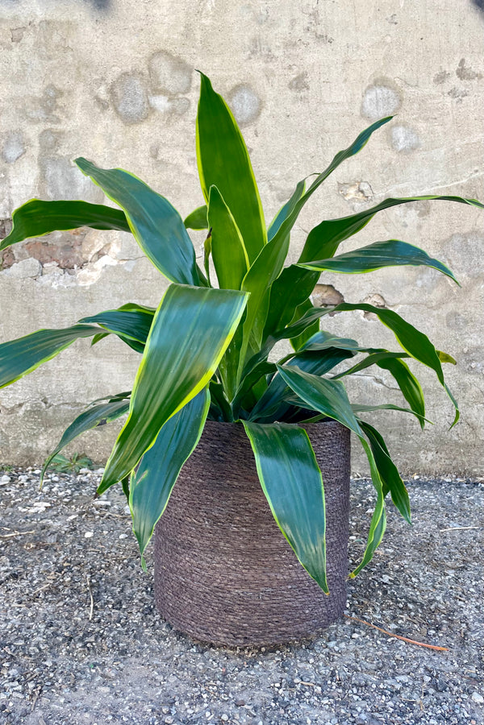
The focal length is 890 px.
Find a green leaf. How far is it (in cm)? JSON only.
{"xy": [280, 254], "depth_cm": 102.2}
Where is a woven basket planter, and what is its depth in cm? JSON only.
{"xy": [247, 545], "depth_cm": 110.0}
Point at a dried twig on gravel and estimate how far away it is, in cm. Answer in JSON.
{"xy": [398, 635], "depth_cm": 118.5}
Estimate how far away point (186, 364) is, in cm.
85.7
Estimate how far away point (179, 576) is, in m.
1.15
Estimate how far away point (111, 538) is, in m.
1.48
